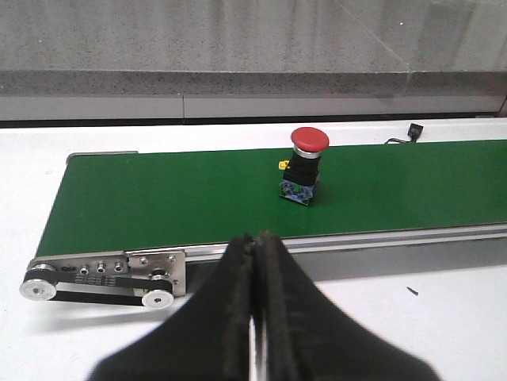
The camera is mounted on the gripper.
Q: How wide does the red button @ (310, 139) measure in centimetres? Reply in plain English.
A: The red button @ (310, 139) is roughly 3.7 cm across.
